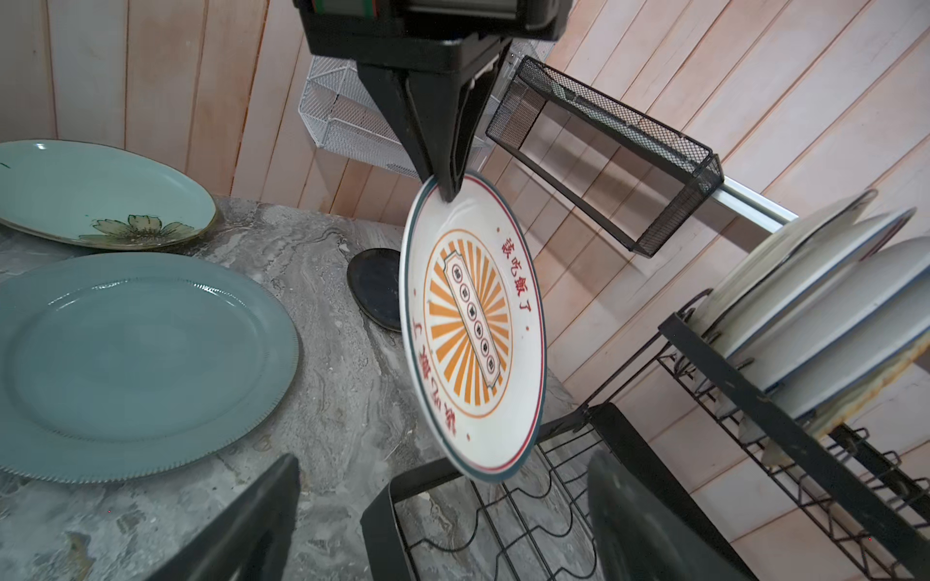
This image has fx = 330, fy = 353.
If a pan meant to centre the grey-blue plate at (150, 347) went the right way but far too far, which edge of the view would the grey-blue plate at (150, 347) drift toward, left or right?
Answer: right
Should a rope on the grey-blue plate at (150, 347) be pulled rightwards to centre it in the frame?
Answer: yes
